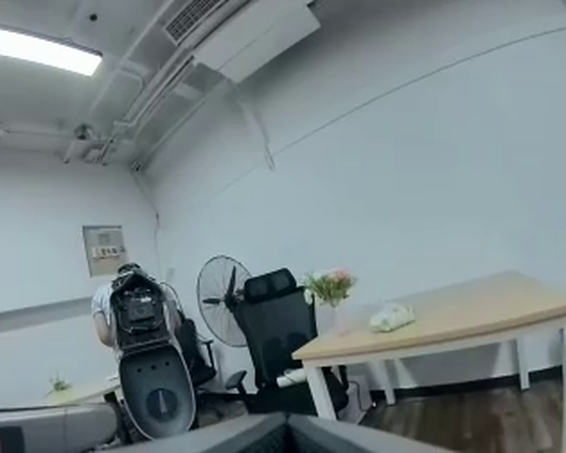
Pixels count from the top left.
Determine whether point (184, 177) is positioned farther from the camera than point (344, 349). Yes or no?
yes
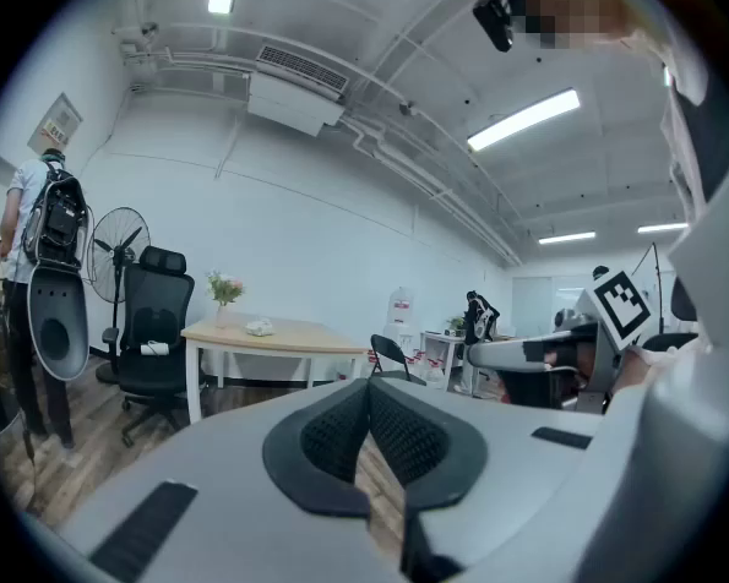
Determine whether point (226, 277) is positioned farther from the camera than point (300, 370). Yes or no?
no
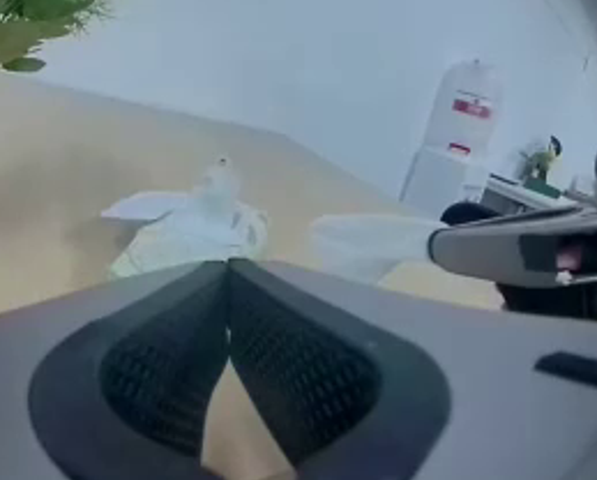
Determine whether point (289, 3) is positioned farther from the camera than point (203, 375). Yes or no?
yes
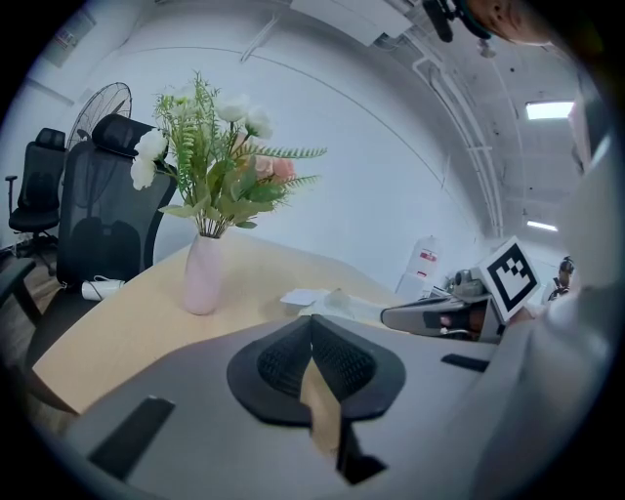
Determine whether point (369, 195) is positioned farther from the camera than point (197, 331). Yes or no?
yes
